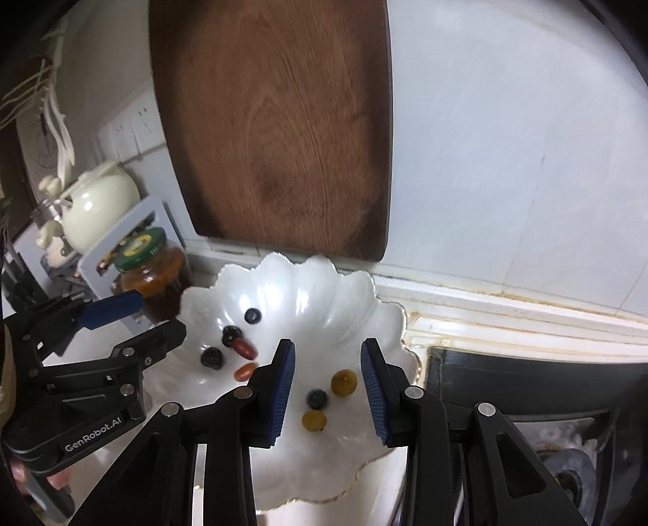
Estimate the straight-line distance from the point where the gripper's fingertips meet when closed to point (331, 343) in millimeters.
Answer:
161

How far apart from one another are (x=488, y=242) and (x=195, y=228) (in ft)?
1.23

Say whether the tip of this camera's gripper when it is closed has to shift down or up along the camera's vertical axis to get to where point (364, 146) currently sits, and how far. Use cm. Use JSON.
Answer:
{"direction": "up", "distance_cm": 14.1}

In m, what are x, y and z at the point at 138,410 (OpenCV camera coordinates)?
(-0.080, 0.056, 0.072)

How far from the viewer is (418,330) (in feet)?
0.96

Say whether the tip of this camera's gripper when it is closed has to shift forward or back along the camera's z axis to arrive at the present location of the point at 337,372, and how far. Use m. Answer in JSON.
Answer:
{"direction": "forward", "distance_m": 0.109}

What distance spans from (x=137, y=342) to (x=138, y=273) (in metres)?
0.18

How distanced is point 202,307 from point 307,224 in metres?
0.17

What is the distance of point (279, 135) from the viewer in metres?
0.19

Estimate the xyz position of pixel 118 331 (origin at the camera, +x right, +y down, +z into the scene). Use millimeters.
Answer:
(-383, 97, 329)

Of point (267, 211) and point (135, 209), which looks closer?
point (267, 211)

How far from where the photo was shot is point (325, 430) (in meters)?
0.21

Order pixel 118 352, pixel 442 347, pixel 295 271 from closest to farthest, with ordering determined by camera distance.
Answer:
pixel 118 352, pixel 442 347, pixel 295 271

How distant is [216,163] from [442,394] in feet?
1.14

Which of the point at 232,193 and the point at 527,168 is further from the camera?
the point at 232,193

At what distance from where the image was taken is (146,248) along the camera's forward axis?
0.23 metres

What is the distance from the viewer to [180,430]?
5.6cm

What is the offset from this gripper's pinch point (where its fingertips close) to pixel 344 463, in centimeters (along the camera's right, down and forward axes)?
(1.2, 11.5, 3.4)

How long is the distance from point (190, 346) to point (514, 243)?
1.289ft

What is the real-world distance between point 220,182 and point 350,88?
17.7 cm

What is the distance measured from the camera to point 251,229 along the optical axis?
0.28 m

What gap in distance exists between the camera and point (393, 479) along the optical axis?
171mm

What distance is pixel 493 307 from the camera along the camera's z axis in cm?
26.1

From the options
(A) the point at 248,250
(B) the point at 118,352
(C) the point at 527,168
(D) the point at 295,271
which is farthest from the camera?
(A) the point at 248,250

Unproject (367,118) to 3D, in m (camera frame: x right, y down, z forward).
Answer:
(0.030, -0.122, 0.160)

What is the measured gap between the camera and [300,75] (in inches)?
5.88

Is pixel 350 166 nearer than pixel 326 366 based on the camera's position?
Yes
